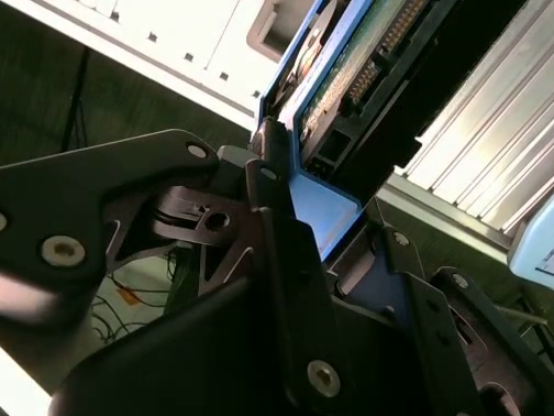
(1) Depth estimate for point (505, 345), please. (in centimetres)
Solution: Its depth is about 10.9 cm.
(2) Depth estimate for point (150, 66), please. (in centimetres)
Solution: Its depth is about 44.7 cm.
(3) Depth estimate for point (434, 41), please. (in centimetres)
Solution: Its depth is about 11.5 cm.
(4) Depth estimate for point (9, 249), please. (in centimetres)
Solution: Its depth is about 6.7 cm.
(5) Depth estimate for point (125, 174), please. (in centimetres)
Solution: Its depth is about 9.3 cm.
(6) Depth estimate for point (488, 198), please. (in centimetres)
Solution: Its depth is about 52.7 cm.
